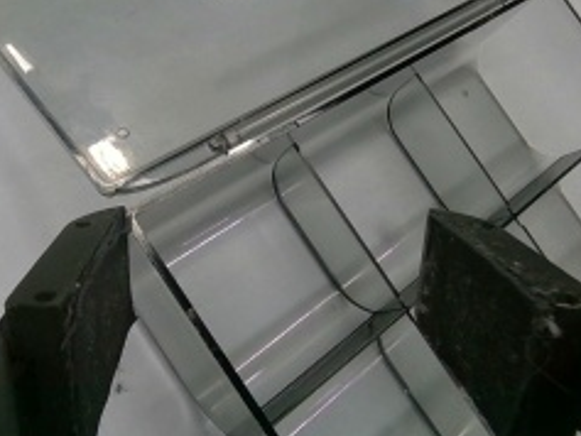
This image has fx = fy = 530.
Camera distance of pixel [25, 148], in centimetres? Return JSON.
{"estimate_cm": 15.1}

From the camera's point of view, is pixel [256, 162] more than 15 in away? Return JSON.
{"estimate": false}

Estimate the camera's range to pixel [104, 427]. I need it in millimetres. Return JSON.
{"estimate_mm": 136}

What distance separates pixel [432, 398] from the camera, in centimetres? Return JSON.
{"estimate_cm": 18.1}

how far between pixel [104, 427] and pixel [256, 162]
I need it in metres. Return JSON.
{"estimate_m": 0.093}

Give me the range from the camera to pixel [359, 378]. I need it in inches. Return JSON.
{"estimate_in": 6.7}

